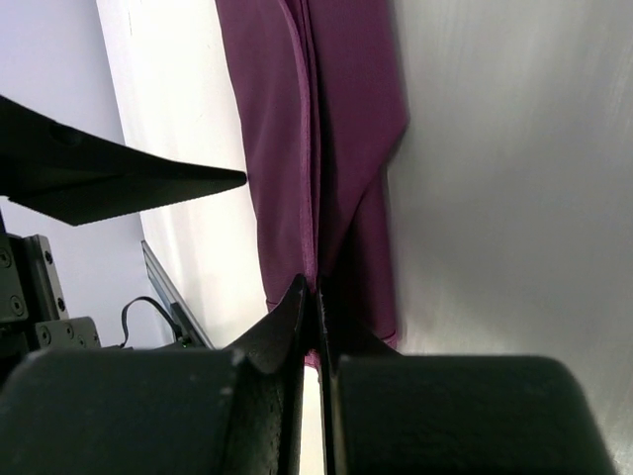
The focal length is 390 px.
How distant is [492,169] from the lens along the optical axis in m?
0.101

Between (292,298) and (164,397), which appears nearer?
(164,397)

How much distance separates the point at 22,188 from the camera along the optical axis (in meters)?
0.120

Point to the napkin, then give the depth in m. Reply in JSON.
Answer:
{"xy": [287, 120], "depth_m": 0.143}

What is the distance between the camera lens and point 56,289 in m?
0.158

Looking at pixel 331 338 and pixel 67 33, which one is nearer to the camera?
pixel 331 338

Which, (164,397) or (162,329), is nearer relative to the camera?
(164,397)

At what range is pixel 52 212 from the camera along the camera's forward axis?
5.85 inches

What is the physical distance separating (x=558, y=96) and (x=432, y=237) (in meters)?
0.053

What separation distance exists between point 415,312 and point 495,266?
1.55 inches

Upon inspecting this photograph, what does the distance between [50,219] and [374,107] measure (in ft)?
2.193

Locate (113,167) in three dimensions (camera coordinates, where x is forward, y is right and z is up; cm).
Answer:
(12.7, -6.8, 2.3)

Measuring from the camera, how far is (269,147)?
0.151m

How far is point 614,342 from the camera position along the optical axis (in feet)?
0.282

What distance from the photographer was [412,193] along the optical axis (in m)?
0.126

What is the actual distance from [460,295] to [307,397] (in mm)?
66

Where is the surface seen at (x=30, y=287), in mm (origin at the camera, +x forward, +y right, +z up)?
(147, -110, -19)

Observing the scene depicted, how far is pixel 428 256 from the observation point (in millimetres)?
127
